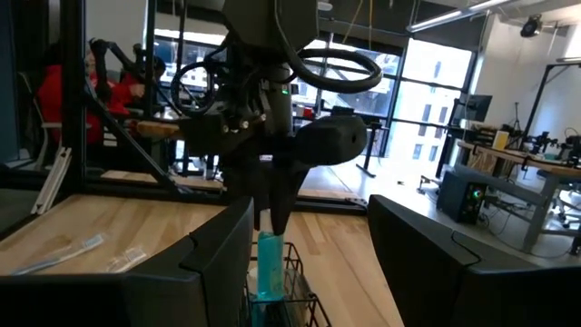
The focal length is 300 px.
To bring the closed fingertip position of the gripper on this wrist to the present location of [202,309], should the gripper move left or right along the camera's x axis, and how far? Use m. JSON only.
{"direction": "left", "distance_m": 0.028}

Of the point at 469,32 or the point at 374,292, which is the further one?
the point at 469,32

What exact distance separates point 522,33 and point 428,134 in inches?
81.63

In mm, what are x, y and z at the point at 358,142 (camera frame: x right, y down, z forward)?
(57, -15, 244)

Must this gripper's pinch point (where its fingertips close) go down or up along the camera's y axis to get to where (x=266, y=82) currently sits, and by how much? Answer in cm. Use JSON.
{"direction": "up", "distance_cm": 8.6}

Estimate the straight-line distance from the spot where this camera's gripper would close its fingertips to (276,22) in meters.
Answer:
0.141

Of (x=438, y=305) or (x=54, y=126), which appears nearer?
(x=438, y=305)

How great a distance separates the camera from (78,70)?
1.982 feet

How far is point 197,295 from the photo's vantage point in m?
0.056

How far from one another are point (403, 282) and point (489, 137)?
4076 mm

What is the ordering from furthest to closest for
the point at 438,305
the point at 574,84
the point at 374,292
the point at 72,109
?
the point at 574,84
the point at 72,109
the point at 374,292
the point at 438,305

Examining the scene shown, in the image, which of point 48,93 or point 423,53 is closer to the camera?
point 48,93

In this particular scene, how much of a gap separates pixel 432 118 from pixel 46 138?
4.909m

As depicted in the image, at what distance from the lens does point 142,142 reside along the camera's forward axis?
5.494ft

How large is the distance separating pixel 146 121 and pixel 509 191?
10.679 feet

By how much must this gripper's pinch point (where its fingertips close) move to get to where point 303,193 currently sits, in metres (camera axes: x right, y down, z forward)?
(0.033, 0.076, 0.756)

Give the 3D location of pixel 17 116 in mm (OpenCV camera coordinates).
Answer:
(-2667, -430, 2869)

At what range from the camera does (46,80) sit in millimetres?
1710

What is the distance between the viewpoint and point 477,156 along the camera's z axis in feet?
11.401

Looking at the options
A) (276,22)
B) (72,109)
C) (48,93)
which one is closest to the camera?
(276,22)

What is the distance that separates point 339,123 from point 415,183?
171.57 inches

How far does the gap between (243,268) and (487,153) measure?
157.90 inches

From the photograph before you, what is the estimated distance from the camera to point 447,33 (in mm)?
4559

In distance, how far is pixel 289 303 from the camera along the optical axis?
30.6cm

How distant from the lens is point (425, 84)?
15.257 ft

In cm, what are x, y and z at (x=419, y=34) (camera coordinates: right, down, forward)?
(202.4, -193.7, 451.4)

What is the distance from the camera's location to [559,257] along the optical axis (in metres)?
2.638
